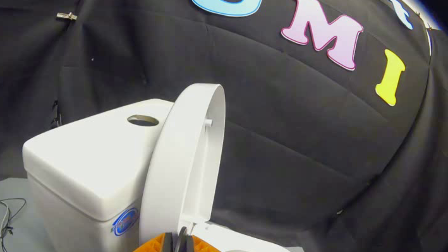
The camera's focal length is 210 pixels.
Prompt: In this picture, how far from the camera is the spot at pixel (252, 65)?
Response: About 75.6 cm.

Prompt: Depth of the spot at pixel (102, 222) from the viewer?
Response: Maybe 13.4 cm.

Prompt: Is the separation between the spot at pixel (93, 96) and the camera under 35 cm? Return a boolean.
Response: False

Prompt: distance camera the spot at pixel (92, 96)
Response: That's 83.6 cm.

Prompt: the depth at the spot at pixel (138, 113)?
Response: 31.9 cm from the camera.

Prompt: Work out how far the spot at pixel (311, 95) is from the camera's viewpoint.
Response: Roughly 76.9 cm.

